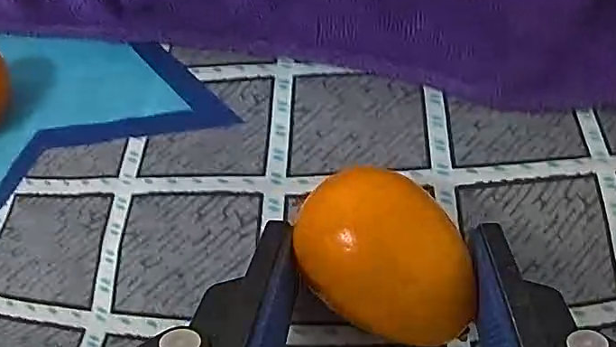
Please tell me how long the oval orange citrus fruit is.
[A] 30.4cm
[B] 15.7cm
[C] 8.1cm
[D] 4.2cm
D
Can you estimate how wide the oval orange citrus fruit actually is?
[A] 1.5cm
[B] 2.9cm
B
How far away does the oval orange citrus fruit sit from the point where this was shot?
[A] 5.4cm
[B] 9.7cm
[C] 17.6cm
B
